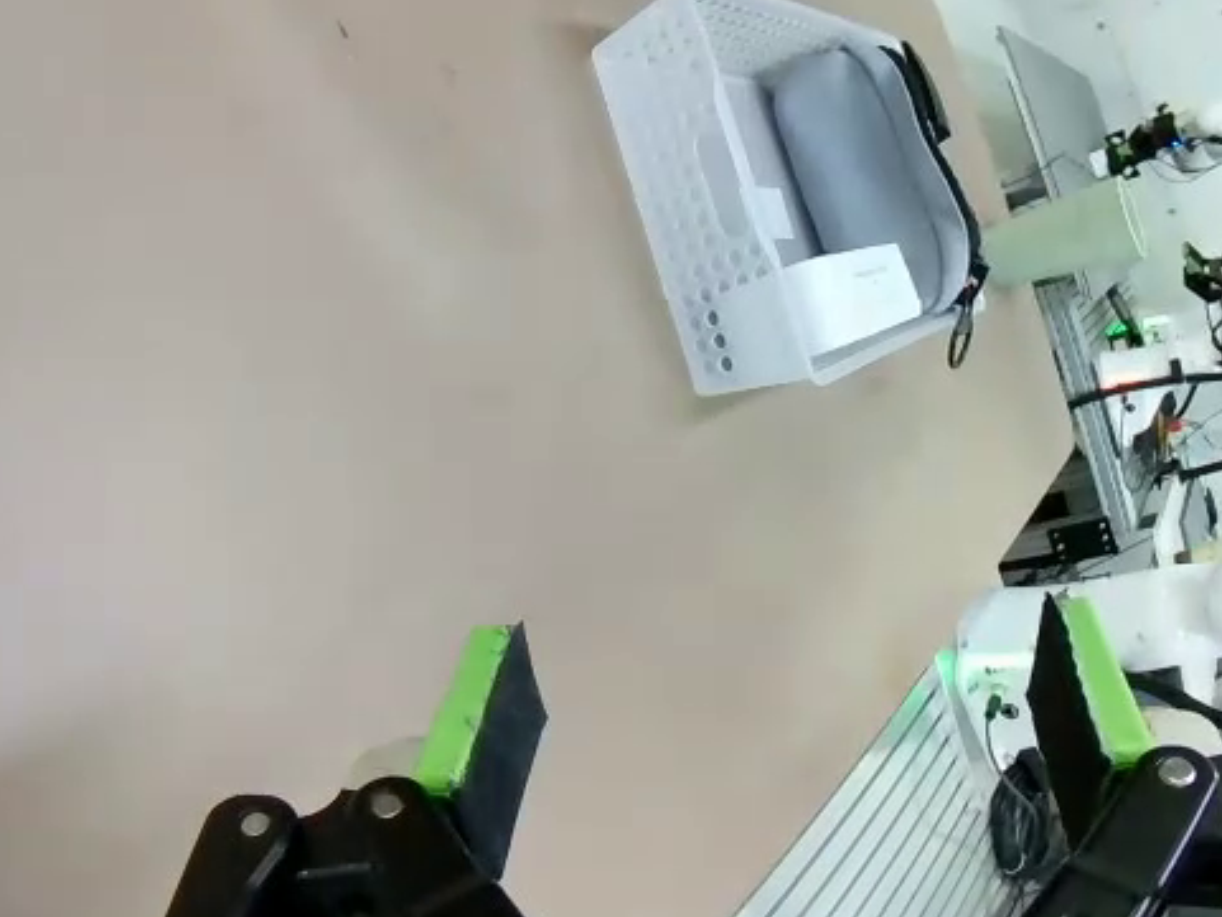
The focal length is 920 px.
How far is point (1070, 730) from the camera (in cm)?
10.8
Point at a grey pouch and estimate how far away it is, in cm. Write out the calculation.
Location: (857, 110)
Endpoints: (835, 50), (928, 314)
Apparent size = √((928 - 835)² + (314 - 50)²) = 280 px
Actual size ≈ 18.2 cm
Distance = focal length · actual size / apparent size = 920 · 18.2 / 280 = 59.8 cm
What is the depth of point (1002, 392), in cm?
85.7
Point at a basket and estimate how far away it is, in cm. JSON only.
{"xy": [682, 72], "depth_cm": 43.3}
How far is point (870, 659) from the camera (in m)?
0.540
